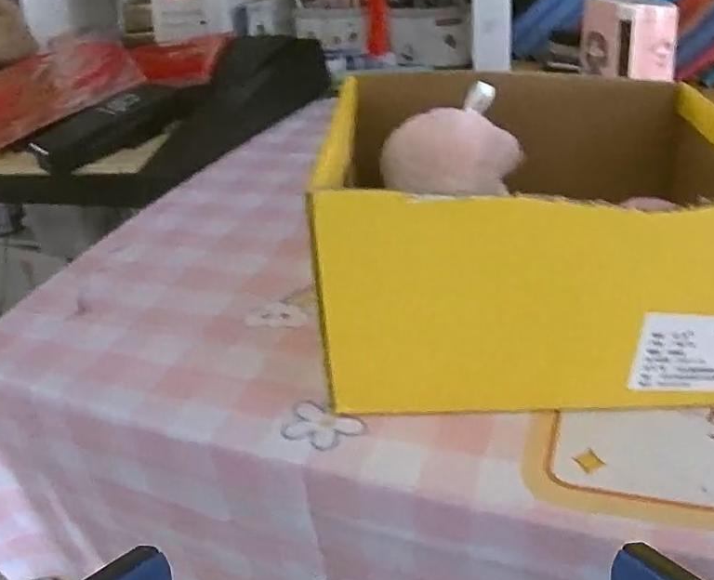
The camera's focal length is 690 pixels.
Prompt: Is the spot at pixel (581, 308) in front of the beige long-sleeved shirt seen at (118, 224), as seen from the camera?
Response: beige long-sleeved shirt not visible

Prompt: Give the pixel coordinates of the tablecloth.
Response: (168, 338)

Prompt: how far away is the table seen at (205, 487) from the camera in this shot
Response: 0.34 m

